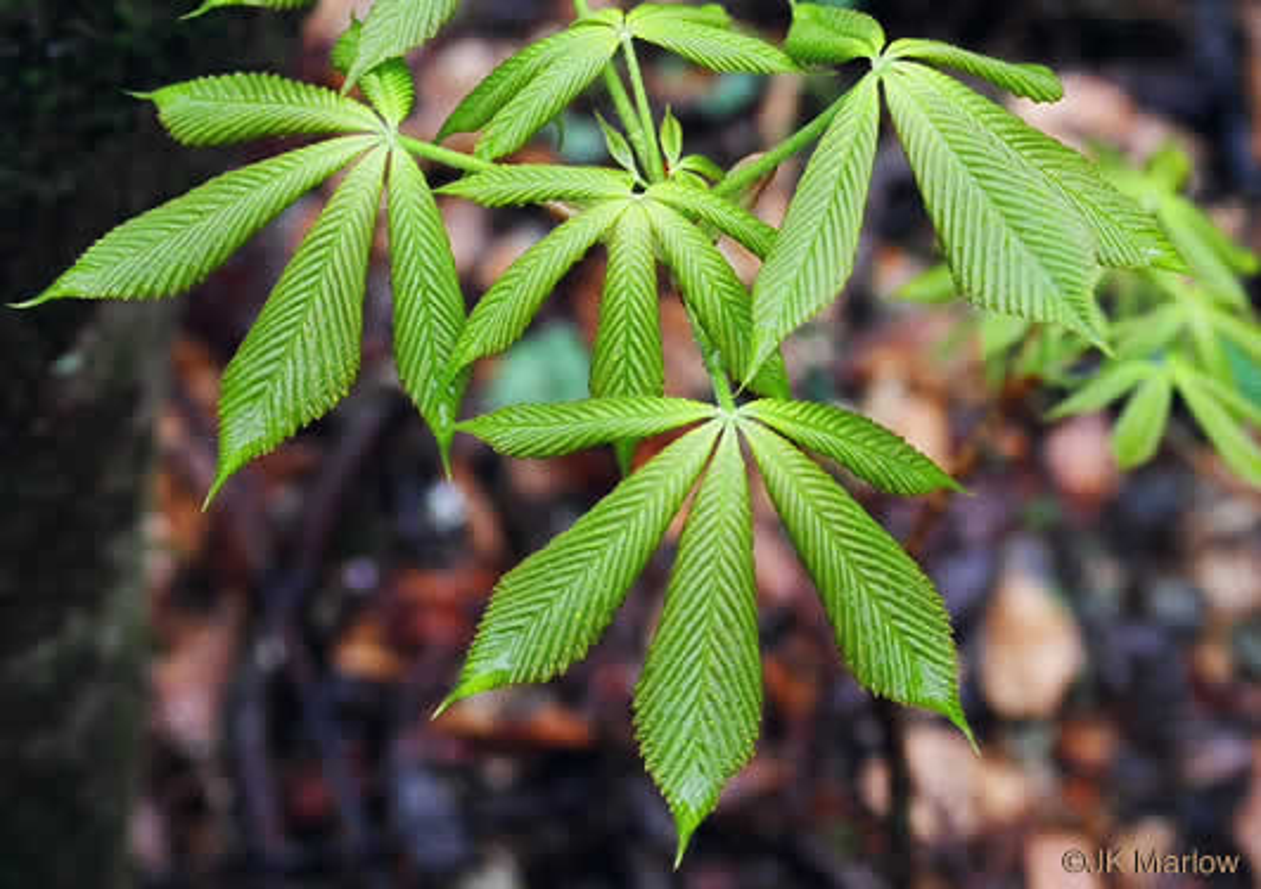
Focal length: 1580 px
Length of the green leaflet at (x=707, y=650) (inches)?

I make the green leaflet at (x=707, y=650) about 4.5 inches.

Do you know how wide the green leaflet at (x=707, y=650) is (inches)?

About 1.1 inches, judging by the image.

